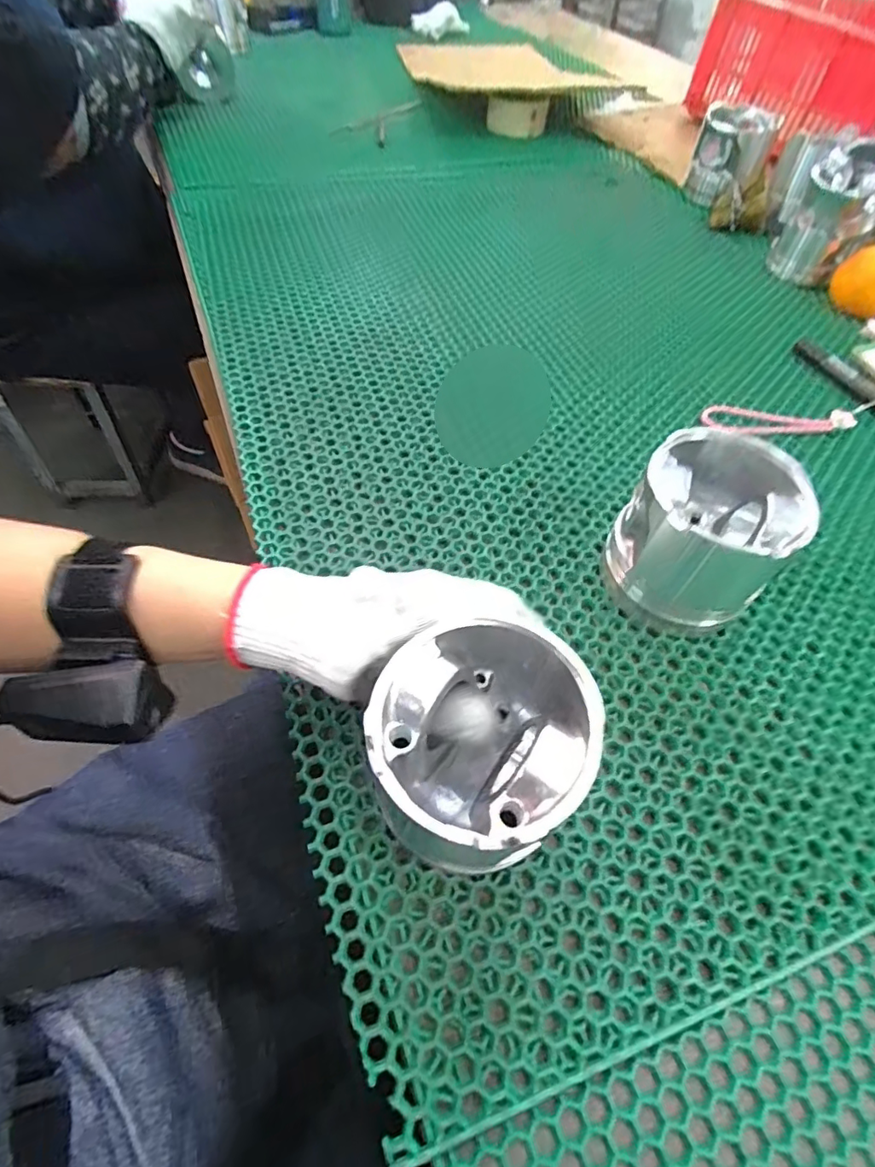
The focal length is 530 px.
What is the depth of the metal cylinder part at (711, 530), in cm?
32.6
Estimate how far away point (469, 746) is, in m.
0.206
